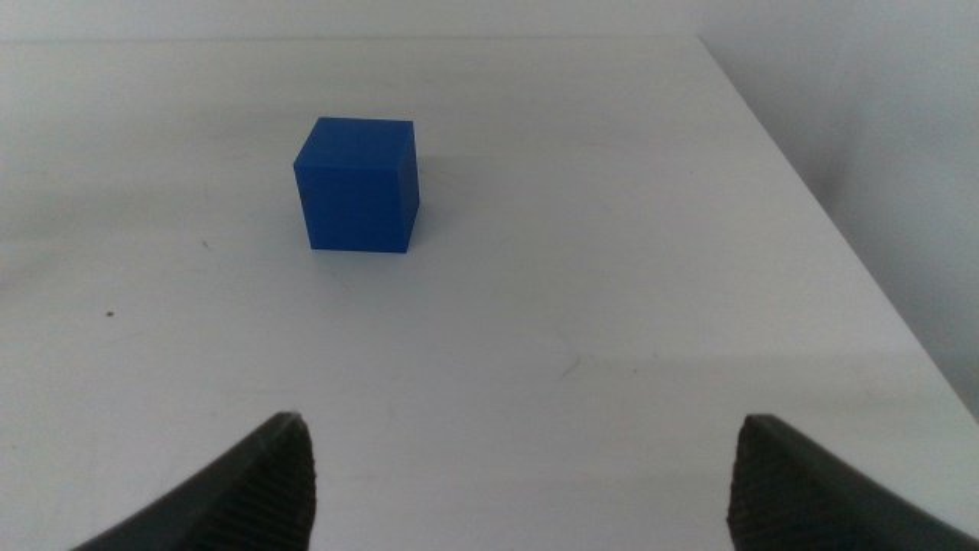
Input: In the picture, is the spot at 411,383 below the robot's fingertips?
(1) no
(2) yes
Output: (1)
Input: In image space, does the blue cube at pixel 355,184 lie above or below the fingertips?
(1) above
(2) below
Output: (1)
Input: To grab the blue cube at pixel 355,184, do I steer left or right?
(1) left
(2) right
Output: (1)
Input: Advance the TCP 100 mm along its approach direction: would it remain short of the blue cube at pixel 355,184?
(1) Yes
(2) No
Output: (1)
